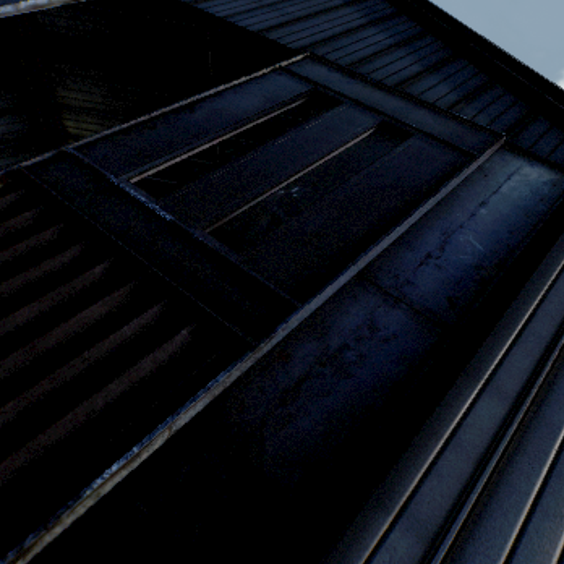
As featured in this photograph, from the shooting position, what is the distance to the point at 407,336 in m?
5.85

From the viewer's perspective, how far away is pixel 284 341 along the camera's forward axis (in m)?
5.83

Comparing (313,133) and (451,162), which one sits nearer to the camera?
(451,162)

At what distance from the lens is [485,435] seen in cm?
504

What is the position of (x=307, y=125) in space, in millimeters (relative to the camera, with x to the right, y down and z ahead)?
(456, -2690, 8707)

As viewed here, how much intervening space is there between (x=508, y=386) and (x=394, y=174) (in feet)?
12.3

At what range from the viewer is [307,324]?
598 cm

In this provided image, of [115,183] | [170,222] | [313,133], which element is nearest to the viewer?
[170,222]

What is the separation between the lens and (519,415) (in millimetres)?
5172

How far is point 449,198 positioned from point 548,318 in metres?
2.46

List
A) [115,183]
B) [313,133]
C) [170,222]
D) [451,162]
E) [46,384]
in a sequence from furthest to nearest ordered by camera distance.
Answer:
[313,133] → [451,162] → [115,183] → [170,222] → [46,384]

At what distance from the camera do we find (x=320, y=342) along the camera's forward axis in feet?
19.1

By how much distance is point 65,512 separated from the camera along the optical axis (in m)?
4.49

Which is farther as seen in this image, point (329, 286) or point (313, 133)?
point (313, 133)

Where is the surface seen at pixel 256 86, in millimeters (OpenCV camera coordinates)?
(-437, -3690, 9650)

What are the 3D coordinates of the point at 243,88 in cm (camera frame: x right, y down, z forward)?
(-67, -362, 959)

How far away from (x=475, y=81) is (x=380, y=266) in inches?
254

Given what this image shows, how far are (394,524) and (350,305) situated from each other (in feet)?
8.00

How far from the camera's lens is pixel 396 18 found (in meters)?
13.0

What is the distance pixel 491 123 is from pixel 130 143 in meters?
6.46

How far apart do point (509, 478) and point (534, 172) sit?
5.46 metres

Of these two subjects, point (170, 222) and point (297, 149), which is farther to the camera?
point (297, 149)

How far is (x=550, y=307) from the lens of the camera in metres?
6.16
